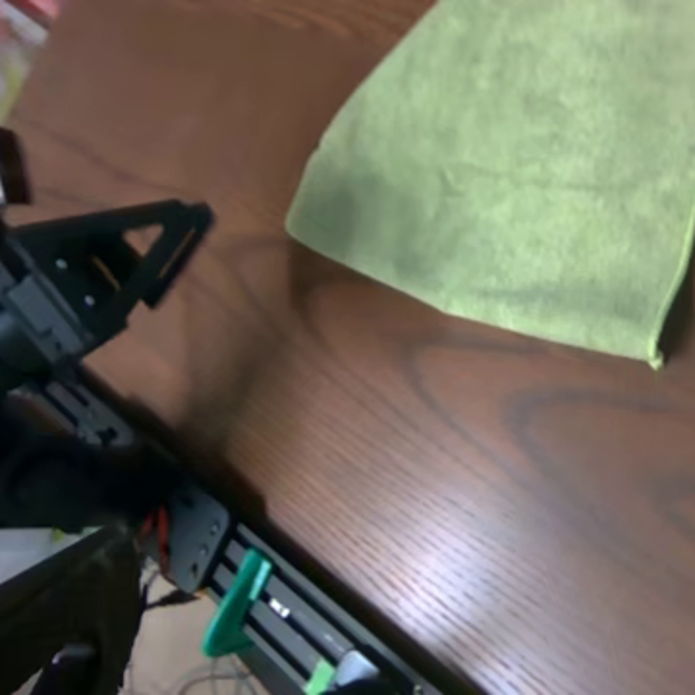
What distance is the cloth at 502,190 from the robot's fingertips? Give it in inches. No need to be exact. Use a full sentence. -> The distance from the fingertips to the cloth at 502,190 is 15 inches.
